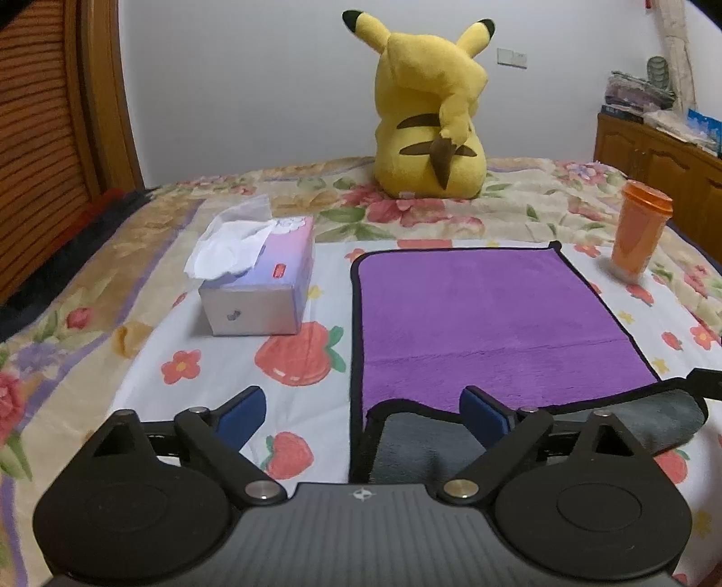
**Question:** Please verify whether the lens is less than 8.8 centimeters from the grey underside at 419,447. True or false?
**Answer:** False.

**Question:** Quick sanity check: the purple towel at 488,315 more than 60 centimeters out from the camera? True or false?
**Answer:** False.

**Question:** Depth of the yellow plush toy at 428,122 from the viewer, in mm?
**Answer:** 566

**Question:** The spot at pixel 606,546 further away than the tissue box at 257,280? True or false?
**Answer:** False.

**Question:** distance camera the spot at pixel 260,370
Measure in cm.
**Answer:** 27.8

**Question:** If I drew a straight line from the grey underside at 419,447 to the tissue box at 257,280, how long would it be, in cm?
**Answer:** 19.4

